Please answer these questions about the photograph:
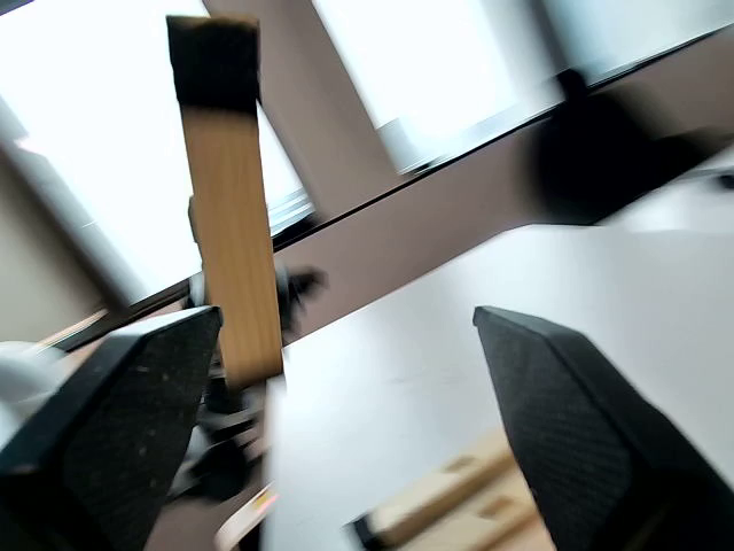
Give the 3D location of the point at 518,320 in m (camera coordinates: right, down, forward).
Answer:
(0.036, 0.006, 0.079)

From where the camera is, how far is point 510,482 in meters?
0.291

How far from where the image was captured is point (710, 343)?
344 mm

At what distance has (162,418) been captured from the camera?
0.251 feet

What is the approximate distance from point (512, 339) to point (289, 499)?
1.428ft

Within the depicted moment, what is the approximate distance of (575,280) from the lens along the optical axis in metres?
0.564

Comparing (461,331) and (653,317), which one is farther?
(461,331)

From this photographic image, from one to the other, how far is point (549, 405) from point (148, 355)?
0.081m

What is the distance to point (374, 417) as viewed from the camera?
0.482m

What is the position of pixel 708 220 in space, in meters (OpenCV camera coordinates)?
(0.551, -0.118, 0.547)

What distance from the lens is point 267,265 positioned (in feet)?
0.618

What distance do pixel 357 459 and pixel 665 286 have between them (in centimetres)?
45.6

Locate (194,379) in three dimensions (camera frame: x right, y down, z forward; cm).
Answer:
(-4.2, 2.1, 8.8)

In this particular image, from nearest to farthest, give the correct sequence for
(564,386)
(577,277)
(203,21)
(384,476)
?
1. (564,386)
2. (203,21)
3. (384,476)
4. (577,277)

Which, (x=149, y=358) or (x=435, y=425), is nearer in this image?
(x=149, y=358)

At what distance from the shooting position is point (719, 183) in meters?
0.640

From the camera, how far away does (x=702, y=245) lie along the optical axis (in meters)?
0.494

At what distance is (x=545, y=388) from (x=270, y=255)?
152 millimetres

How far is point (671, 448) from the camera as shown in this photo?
0.156 feet

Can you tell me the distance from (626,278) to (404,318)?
37.5 cm

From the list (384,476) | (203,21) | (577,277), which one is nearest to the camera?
(203,21)

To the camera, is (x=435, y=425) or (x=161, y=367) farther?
(x=435, y=425)

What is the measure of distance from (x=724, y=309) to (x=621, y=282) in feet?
0.452
